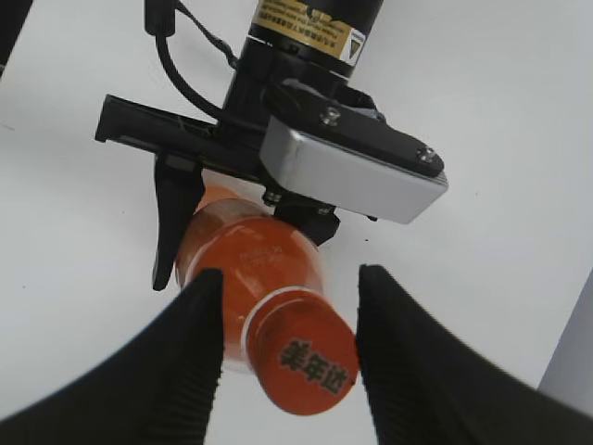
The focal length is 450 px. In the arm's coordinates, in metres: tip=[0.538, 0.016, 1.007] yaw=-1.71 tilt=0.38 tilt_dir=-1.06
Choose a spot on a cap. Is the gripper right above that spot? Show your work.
Cap: pixel (311, 366)
Going straight down, the gripper lands at: (280, 285)
Offset right in the image ≈ 0.003 m
Offset up in the image ≈ -0.018 m
Image right, in the arm's axes = (cos(yaw), sin(yaw)) = (cos(-1.71), sin(-1.71)) = (-0.139, -0.990)
Image up, in the arm's axes = (-sin(yaw), cos(yaw)) = (0.990, -0.139)
Move = offset right * image right + offset up * image up = 0.003 * (-0.139, -0.990) + (-0.018) * (0.990, -0.139) = (-0.018, 0.000) m
New position = tip + move = (0.538, 0.016) + (-0.018, 0.000) = (0.520, 0.016) m
Distance to move = sqrt((-0.018)^2 + 0.000^2) = 0.018 m
Lined up (within 0.02 m)? 0.018 < 0.02, so yes
